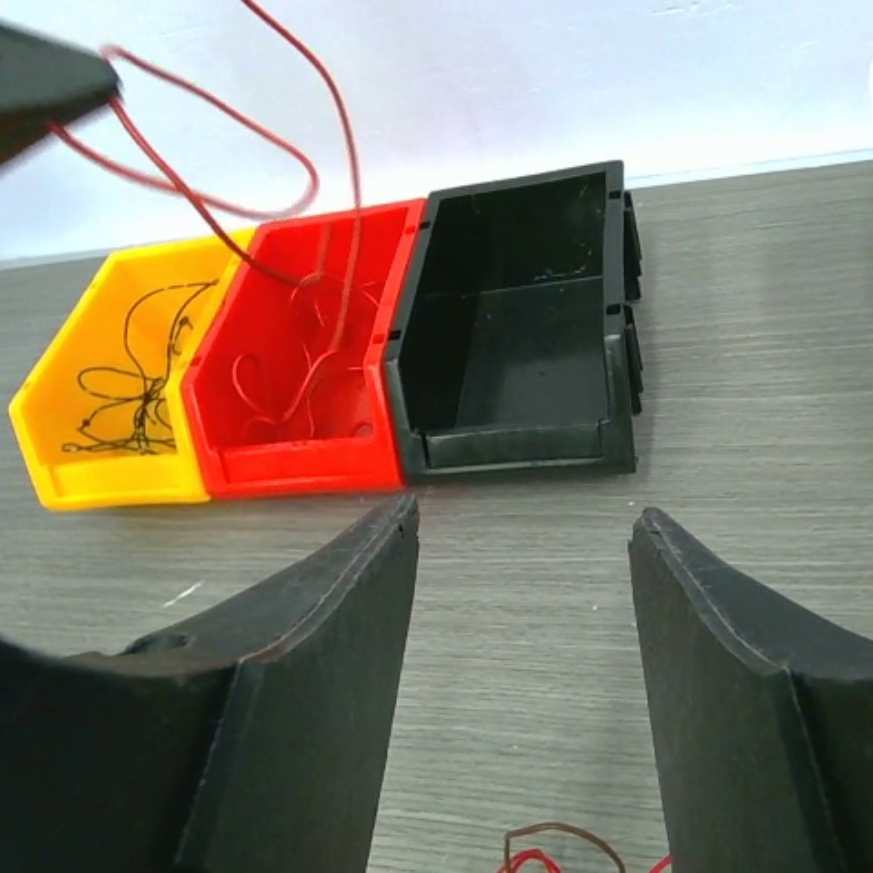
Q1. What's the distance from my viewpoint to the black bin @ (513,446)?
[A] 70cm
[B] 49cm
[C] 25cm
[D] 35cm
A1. [D] 35cm

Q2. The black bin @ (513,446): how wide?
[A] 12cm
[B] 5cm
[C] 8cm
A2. [A] 12cm

